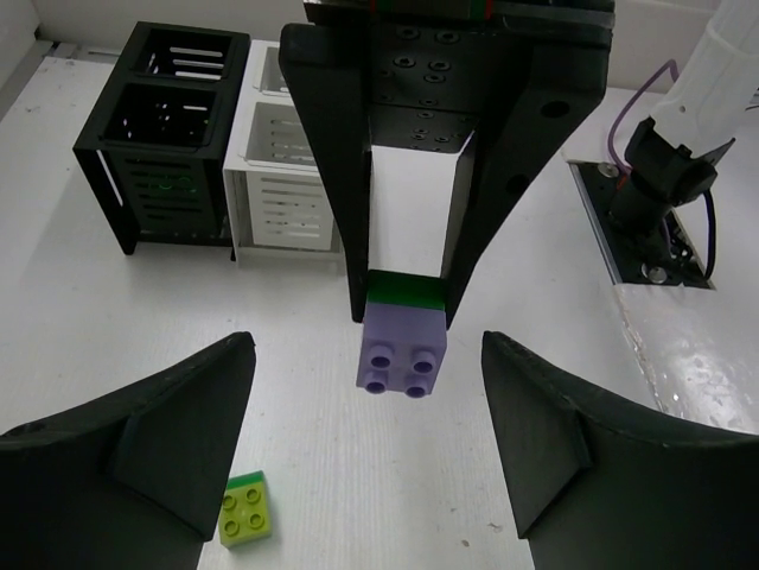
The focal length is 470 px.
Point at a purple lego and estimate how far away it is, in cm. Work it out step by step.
Location: (404, 343)
Opposite edges: (398, 391), (408, 306)
Size in the image = sqrt((408 - 398)**2 + (391 - 306)**2) = 86 px
Actual size ~ 3.4 cm
Depth = focal length * actual size / size in the image = 470 * 3.4 / 86 = 18.6 cm
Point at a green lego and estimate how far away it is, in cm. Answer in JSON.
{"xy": [243, 519], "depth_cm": 30.5}
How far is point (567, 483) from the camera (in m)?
0.081
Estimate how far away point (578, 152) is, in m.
0.645
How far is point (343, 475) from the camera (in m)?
0.367
